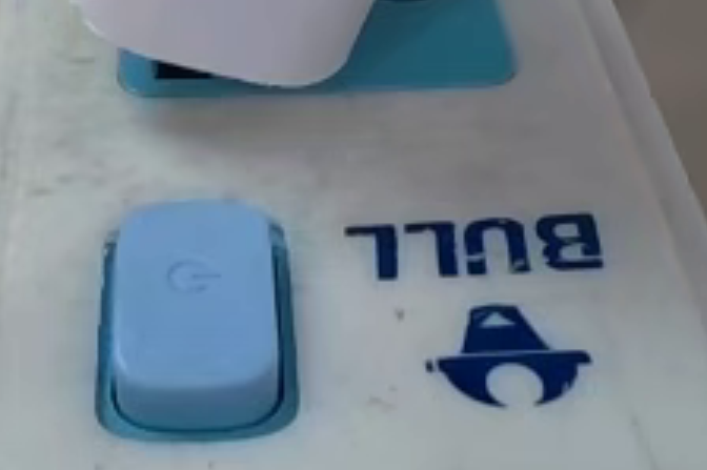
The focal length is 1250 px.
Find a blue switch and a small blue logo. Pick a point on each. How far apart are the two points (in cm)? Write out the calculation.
Blue switch: pixel (194, 282), depth: about 8.0 cm
Small blue logo: pixel (503, 342), depth: about 8.0 cm
Gap in the image plane: about 2.0 cm
Depth gap = 8.0 - 8.0 = 0.0 cm
Straight-line distance = sqrt(gap in the image plane^2 + depth gap^2) = sqrt(2.0^2 + 0.0^2) = 2.0 cm
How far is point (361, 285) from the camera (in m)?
0.084
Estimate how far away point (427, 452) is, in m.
0.075
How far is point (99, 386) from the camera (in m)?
0.079
